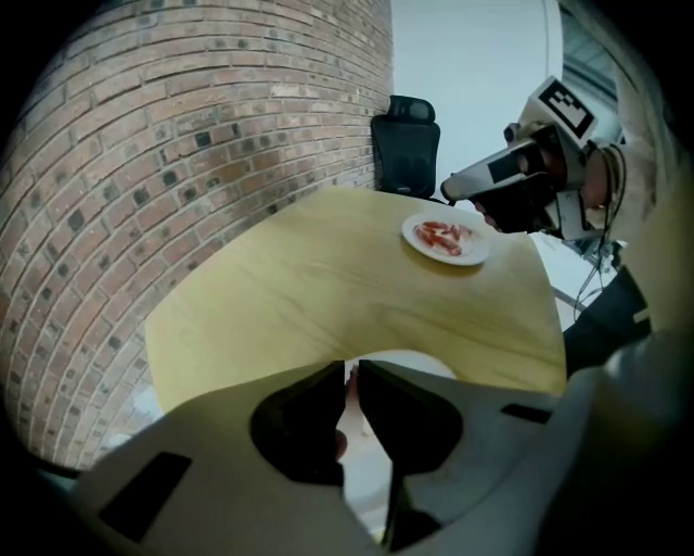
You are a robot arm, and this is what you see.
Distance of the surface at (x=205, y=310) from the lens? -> ~0.197 metres
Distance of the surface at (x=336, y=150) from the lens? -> ~0.686 metres
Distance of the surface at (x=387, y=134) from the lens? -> ~0.807 metres
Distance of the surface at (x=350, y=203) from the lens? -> ~0.387 metres
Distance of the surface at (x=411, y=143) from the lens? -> ~0.862 metres
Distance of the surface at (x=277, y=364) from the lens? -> ~0.146 metres
